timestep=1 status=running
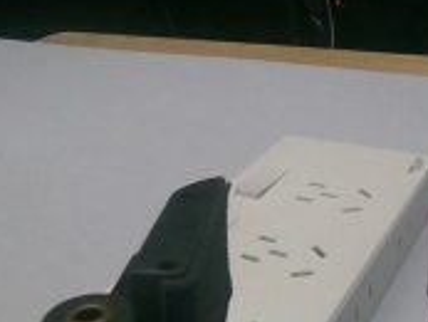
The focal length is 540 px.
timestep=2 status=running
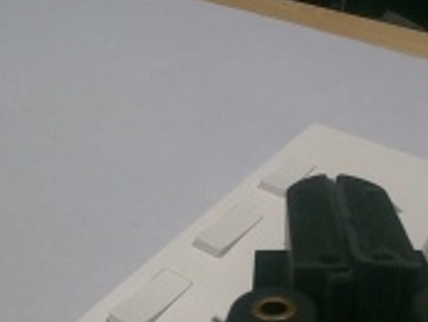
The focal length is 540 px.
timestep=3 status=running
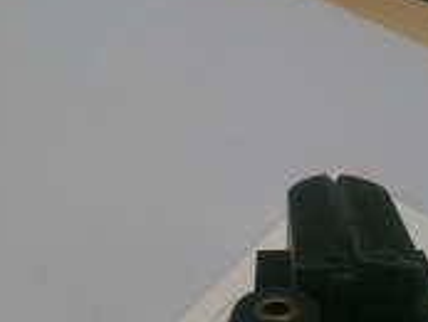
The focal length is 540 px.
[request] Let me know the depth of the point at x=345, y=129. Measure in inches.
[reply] 11.4 inches
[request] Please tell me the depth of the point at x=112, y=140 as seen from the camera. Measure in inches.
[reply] 10.9 inches
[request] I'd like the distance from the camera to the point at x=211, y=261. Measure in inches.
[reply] 8.7 inches
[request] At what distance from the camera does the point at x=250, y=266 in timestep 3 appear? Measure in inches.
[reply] 7.6 inches
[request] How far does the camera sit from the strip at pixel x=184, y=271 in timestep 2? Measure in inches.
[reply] 8.0 inches
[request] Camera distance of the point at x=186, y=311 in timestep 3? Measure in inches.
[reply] 8.1 inches
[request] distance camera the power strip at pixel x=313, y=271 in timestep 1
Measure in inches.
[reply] 7.8 inches
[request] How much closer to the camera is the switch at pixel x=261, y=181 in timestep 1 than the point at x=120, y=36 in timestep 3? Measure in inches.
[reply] 3.6 inches
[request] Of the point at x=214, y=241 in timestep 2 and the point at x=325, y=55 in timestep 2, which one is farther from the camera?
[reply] the point at x=325, y=55 in timestep 2
